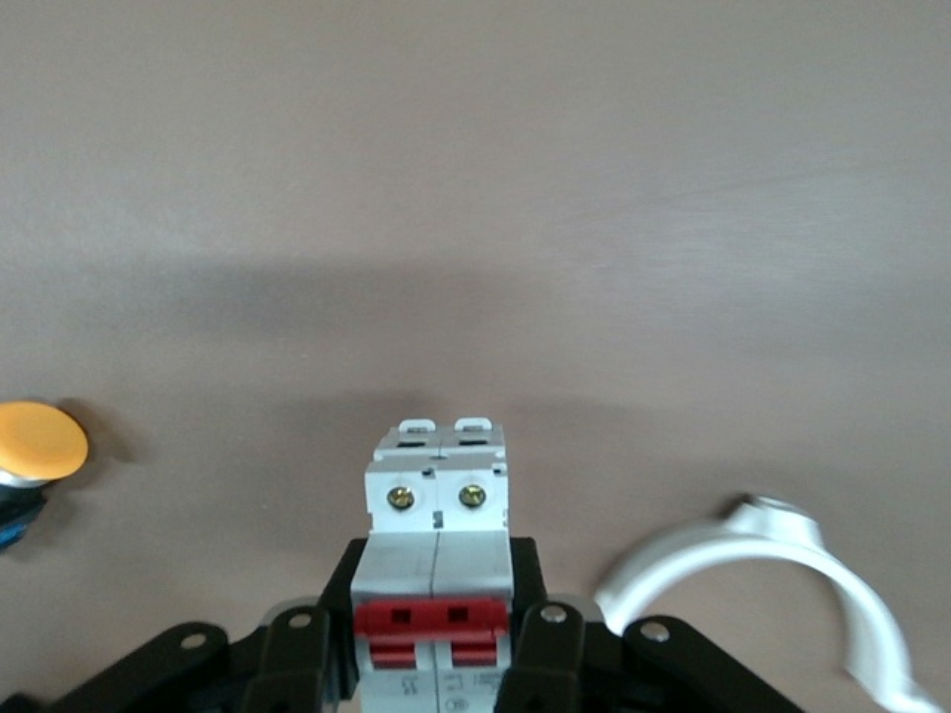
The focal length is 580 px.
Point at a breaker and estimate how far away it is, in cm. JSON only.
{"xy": [431, 590], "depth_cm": 12.5}
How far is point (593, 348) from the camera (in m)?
0.231
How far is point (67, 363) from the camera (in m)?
0.244
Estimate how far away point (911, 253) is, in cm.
21.9
